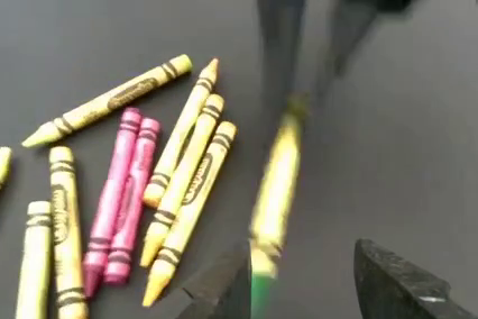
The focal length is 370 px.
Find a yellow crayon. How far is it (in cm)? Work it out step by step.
Position in the image: (120, 96)
Opposite edges: (24, 145), (190, 61)
Span in the image = √((190 − 24)² + (145 − 61)²) = 186 px
Real span ≈ 9.2 cm
Depth = focal length × real span / span in the image = 370 × 9.2 / 186 = 18.3 cm
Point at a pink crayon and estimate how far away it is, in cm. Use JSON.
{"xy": [128, 218], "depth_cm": 15.7}
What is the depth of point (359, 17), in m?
0.12
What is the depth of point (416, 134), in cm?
19.3
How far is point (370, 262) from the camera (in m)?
0.09
